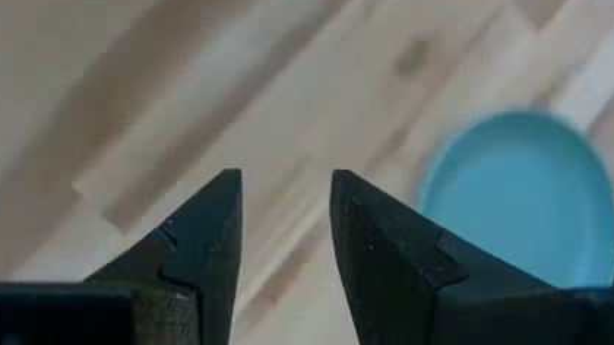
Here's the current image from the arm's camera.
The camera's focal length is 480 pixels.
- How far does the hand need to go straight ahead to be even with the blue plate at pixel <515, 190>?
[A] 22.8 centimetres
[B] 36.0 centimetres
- [A] 22.8 centimetres
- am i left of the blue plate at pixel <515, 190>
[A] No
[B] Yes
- [B] Yes
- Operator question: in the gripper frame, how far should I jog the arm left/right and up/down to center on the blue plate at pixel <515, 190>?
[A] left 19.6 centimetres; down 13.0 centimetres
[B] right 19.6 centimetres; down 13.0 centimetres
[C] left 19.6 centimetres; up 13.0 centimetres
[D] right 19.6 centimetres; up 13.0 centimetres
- [B] right 19.6 centimetres; down 13.0 centimetres
